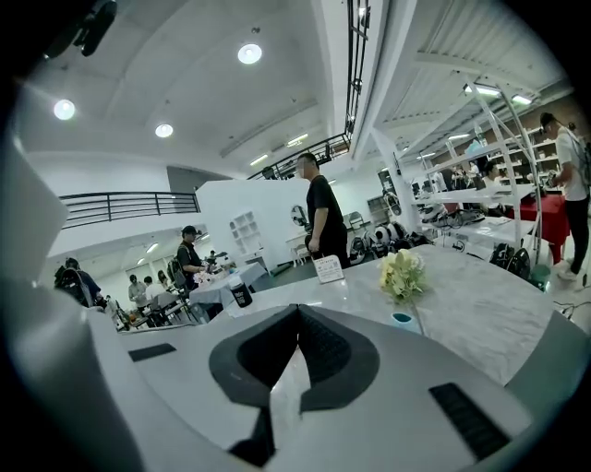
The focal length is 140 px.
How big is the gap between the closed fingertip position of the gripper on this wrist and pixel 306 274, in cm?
282.7

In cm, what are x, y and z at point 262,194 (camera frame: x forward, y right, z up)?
(384.0, -103.7, 126.2)

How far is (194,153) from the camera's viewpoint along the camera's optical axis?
453.7 cm

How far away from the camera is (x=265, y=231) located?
152.41 inches

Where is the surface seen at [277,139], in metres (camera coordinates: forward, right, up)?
(6.563, -1.147, 5.307)

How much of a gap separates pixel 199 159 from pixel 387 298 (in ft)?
24.086

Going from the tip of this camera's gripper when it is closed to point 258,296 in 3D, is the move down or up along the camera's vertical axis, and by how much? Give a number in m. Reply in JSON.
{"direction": "down", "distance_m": 0.289}

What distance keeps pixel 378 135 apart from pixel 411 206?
153.1cm

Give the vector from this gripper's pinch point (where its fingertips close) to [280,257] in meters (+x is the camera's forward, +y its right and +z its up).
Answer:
(3.797, -0.518, -0.514)

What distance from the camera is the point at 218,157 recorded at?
19.385ft

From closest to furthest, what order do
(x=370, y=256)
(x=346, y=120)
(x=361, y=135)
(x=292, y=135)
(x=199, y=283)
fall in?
1. (x=199, y=283)
2. (x=370, y=256)
3. (x=361, y=135)
4. (x=346, y=120)
5. (x=292, y=135)

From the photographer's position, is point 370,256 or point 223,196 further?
point 223,196

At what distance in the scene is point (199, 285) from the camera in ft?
4.379

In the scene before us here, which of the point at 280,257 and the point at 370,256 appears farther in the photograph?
the point at 280,257

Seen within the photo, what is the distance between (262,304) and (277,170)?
221.70 inches

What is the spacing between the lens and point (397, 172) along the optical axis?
7.059 ft

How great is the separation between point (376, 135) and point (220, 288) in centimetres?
351.9

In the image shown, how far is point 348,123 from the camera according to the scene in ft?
12.266

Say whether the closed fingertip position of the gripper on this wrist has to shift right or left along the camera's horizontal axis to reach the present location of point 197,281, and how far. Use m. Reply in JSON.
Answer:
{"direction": "left", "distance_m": 1.124}

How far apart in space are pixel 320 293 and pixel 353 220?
15.604 ft

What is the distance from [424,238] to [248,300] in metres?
2.635

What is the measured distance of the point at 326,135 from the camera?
266.63 inches

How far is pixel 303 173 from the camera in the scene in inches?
51.07

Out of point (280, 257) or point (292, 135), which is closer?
point (280, 257)

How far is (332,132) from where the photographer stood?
5934 millimetres

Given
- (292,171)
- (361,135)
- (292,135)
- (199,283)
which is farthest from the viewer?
(292,135)

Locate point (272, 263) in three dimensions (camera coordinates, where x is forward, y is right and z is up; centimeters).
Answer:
(394.7, -74.7, -73.7)
